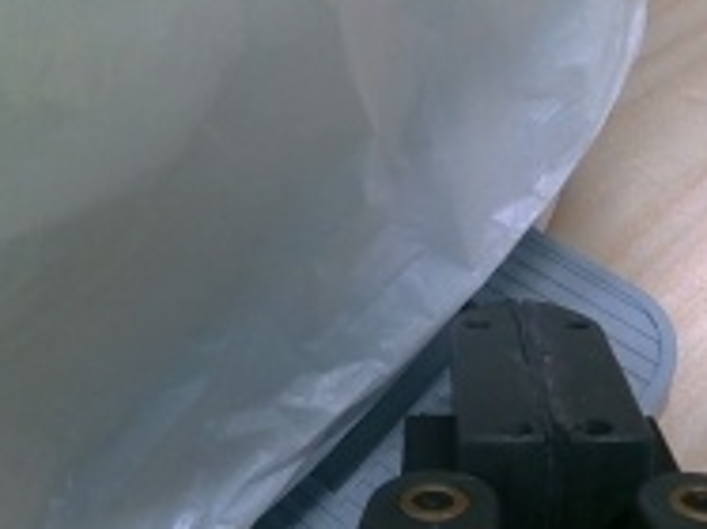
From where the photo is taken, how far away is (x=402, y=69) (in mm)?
87

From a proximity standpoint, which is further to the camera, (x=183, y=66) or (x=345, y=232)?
(x=345, y=232)

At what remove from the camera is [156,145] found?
0.065 metres

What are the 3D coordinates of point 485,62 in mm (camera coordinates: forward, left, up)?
(95, -15, 23)

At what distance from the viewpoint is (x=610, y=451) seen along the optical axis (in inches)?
2.68

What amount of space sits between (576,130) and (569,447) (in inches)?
1.87

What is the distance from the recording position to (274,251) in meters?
0.085

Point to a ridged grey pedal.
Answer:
(599, 311)

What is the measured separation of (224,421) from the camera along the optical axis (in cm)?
8.8

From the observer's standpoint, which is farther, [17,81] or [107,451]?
[107,451]

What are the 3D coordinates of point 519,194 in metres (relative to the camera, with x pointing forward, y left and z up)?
(0.101, -0.021, 0.009)

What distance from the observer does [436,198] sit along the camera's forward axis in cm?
9.6

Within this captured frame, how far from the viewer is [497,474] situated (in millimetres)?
70

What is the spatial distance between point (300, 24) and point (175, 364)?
0.034 m

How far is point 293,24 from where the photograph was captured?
7.1cm

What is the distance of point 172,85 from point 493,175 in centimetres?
4.7

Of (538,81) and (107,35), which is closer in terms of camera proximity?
(107,35)

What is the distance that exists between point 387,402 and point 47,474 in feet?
0.136
